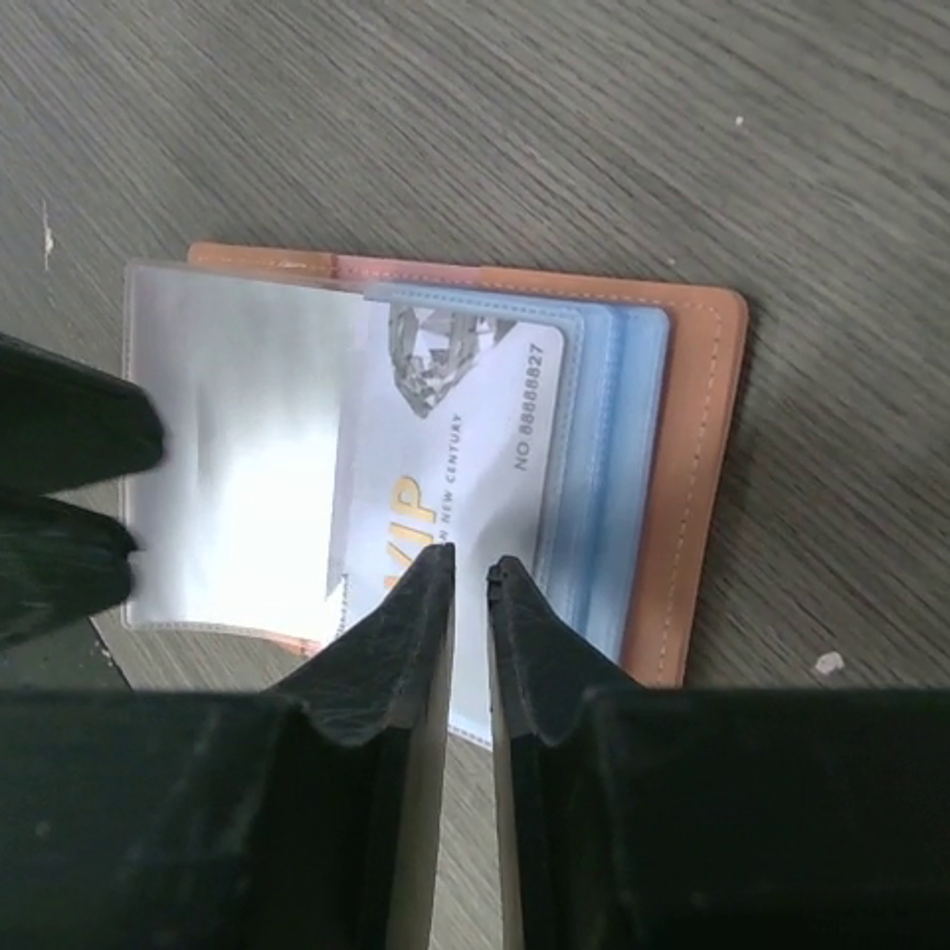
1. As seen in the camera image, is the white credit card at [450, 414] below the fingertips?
no
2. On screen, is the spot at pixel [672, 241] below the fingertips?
no
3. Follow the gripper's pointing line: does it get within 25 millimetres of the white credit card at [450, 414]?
yes
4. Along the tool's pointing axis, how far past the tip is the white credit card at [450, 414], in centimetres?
3.1
